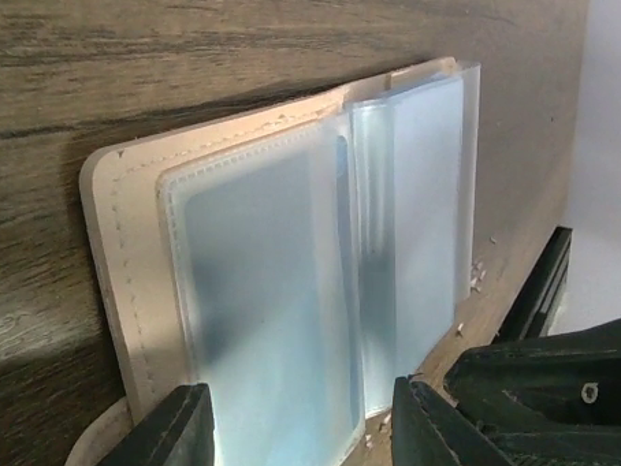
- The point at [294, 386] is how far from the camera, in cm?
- About 12.8 centimeters from the camera.
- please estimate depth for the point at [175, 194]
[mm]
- It's roughly 88 millimeters from the lens.
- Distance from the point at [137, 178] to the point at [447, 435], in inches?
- approx 2.3 inches
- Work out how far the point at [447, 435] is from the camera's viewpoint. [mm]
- It's roughly 72 millimeters from the lens.
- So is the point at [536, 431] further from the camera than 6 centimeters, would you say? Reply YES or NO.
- YES
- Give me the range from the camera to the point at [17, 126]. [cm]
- 6.8 centimeters, roughly.
